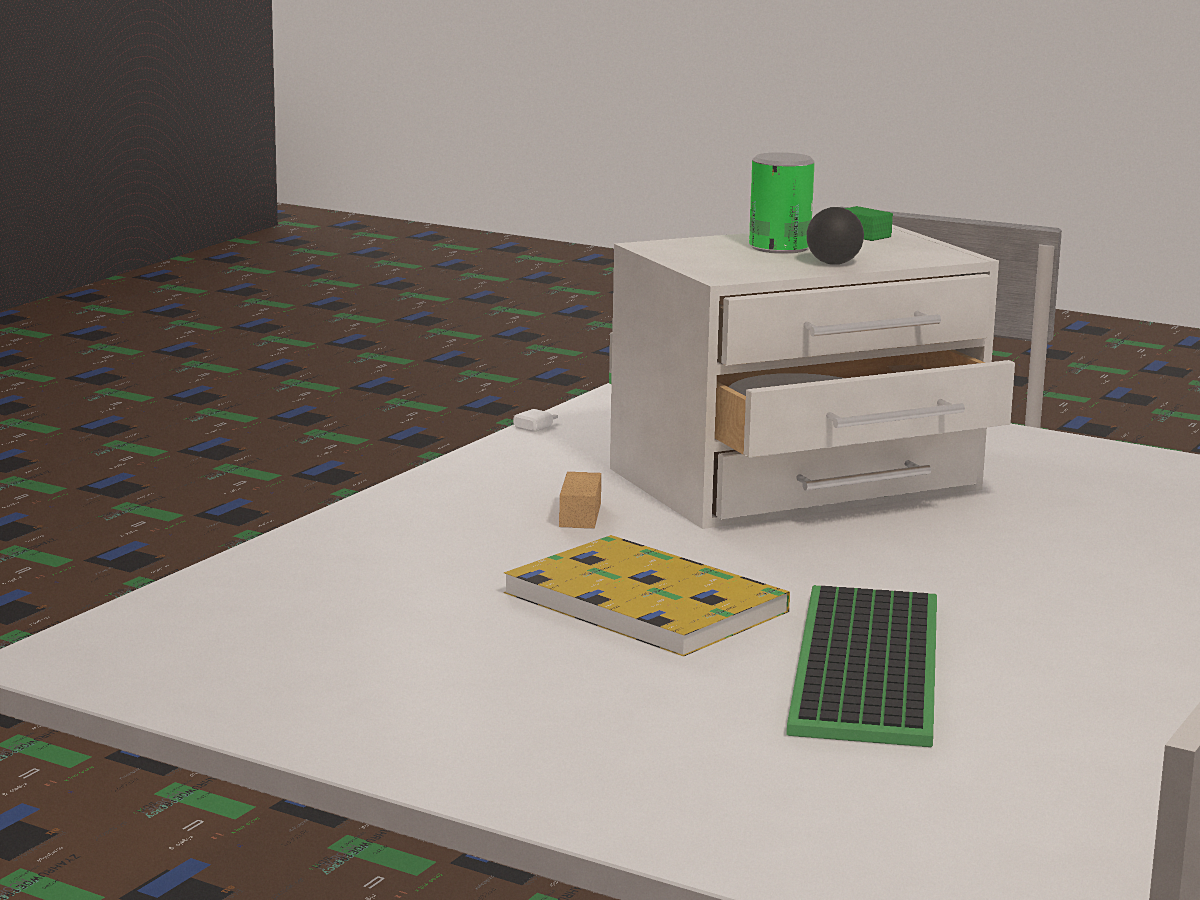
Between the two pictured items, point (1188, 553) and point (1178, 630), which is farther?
point (1188, 553)

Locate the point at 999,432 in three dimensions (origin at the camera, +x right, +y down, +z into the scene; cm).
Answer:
(53.0, -2.3, 289.3)

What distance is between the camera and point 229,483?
202.56 inches

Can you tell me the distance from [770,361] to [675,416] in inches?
5.26

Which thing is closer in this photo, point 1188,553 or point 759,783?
point 759,783

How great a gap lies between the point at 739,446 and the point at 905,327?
259 mm

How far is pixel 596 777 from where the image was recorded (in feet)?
6.13

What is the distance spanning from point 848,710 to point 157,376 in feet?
14.26

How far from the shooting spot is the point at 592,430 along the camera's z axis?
2869mm

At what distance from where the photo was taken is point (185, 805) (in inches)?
139.19

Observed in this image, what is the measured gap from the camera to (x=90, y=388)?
5916mm

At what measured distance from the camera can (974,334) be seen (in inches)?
101.27

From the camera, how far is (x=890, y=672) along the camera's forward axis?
6.756 feet

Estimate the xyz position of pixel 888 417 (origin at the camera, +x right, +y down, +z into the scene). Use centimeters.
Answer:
(32.2, -3.6, 243.6)

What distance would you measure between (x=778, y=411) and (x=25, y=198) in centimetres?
484.5

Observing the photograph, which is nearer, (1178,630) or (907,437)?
(1178,630)

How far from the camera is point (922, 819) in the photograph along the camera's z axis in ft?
5.92
